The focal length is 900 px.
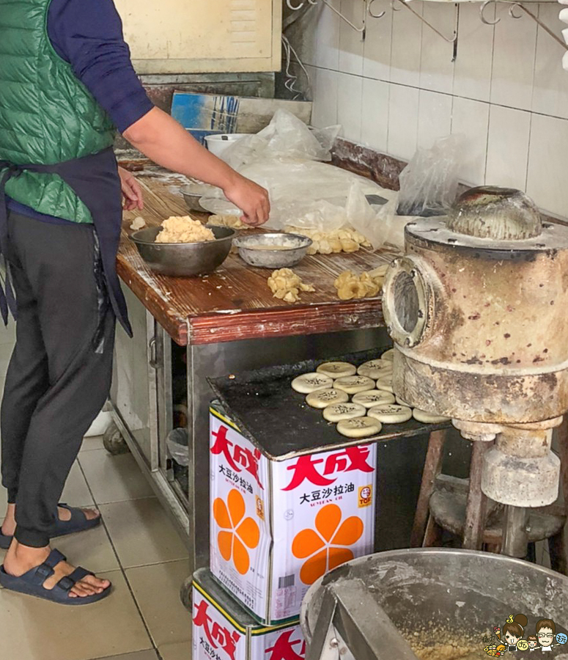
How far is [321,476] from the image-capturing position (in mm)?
1700

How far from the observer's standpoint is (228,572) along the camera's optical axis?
191 cm

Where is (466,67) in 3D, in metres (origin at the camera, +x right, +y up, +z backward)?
(0.52, 0.74, -2.53)

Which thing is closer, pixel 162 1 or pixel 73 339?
pixel 73 339

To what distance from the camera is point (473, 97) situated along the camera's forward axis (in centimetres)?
251

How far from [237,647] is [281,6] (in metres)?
2.58

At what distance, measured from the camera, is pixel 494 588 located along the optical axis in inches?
60.8

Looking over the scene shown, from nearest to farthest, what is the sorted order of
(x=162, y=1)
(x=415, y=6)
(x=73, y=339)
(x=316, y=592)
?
(x=316, y=592), (x=73, y=339), (x=415, y=6), (x=162, y=1)

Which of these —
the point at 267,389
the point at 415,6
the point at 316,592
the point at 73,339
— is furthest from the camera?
the point at 415,6

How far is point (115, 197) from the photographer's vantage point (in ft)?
7.12

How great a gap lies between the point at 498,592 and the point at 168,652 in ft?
3.33

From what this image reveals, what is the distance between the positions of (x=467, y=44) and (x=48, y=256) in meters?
1.30

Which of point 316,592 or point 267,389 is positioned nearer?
point 316,592

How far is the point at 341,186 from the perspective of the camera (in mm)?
2885

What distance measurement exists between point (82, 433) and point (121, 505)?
0.68 metres

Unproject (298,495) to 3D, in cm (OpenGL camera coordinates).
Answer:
(3, -31, -168)

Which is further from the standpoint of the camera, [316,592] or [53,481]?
[53,481]

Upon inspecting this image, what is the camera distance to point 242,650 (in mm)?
1793

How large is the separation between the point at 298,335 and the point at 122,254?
0.55 m

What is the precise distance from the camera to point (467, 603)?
156 centimetres

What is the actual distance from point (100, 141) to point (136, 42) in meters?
1.51

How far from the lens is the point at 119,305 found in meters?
2.21

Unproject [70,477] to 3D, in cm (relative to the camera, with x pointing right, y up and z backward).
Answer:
(-75, -52, -314)
